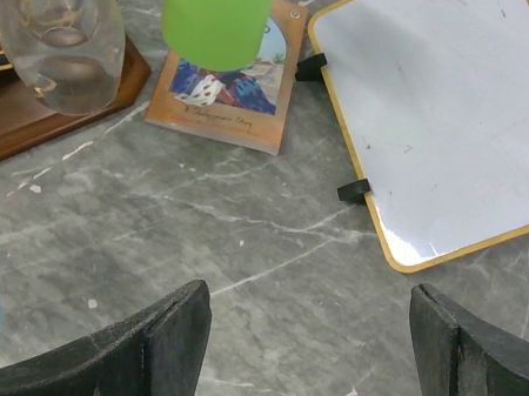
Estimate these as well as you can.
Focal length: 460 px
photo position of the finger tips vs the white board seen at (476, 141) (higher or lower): lower
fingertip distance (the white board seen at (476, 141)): 32.5 centimeters
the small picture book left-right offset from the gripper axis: 9.1 centimeters left
